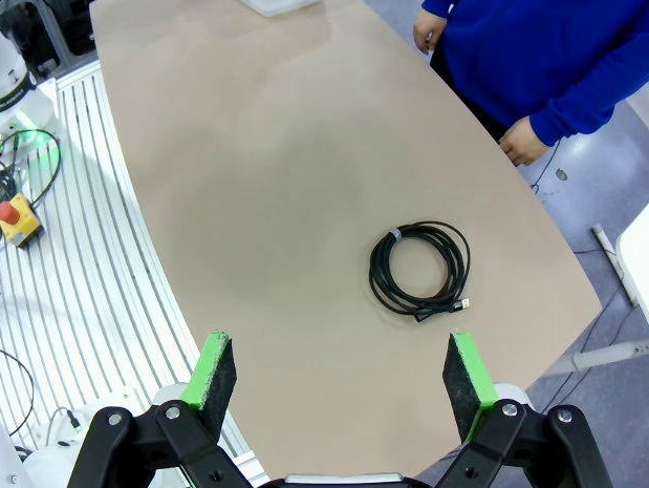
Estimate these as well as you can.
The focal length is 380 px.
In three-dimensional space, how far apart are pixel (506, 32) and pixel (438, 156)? ~31.5 centimetres
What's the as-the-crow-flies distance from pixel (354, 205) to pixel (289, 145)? ~14.2 centimetres
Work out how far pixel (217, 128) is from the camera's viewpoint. ~57.9 centimetres
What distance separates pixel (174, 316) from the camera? ~59.9 centimetres
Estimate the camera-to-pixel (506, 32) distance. ~59.8 centimetres
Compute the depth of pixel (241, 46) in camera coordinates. ~66.0 centimetres
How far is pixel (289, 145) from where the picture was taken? ~57.9 centimetres
